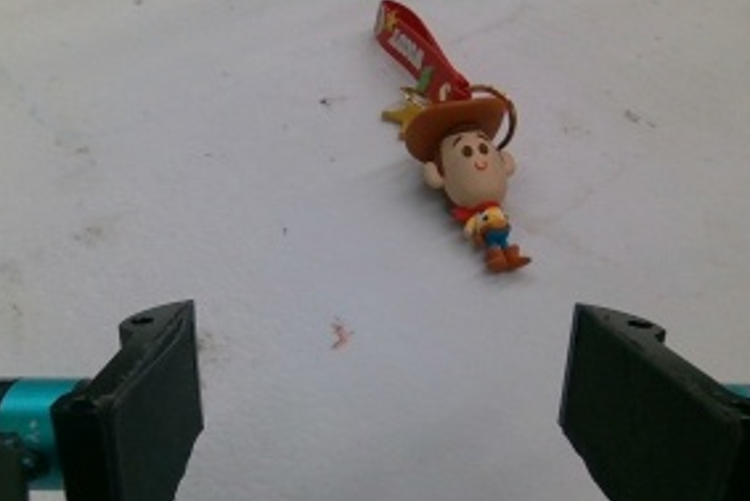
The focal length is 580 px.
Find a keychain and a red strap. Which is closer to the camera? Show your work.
Keychain: at (451, 112), depth ≈ 21.9 cm
Red strap: at (406, 41), depth ≈ 27.8 cm
Compare the depths: 21.9 < 27.8
Closer to the camera: keychain
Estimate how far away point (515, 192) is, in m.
0.239
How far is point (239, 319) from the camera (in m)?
0.198
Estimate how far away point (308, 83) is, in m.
0.287
